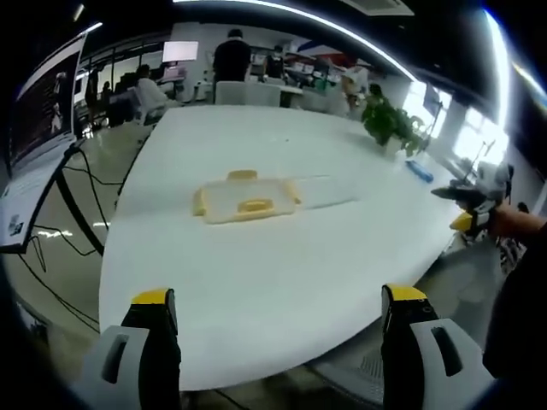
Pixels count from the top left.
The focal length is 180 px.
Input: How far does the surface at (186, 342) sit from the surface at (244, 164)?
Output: 41.1 cm
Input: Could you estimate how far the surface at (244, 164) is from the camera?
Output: 45.8 cm
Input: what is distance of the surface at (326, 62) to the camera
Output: 373.6 cm
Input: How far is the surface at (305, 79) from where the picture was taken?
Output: 398.0 cm
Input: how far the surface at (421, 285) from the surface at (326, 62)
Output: 547.6 cm
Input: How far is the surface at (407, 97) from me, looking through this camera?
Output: 376.9 cm
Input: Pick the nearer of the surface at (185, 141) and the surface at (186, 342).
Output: The surface at (186, 342)
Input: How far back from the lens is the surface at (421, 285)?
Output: 25.5 cm
